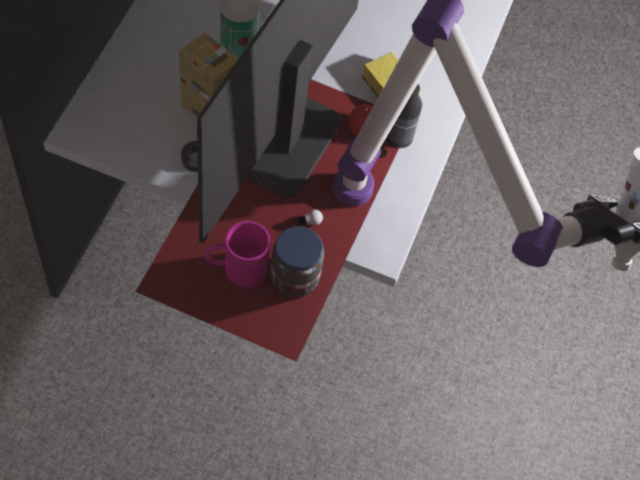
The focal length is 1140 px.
**What distance is the bulb at [310, 218] from the camera at? A rough figure will do. Tell me briefly.**
Approximately 2.1 m.

**Which one's further back, the surface at [273, 458] or the jar at [297, 261]? Tell me briefly.**
It's the surface at [273, 458].

**Who is nearer to the camera, the surface at [281, 387] or the box at [202, 71]? Tell me briefly.**
The box at [202, 71] is nearer.

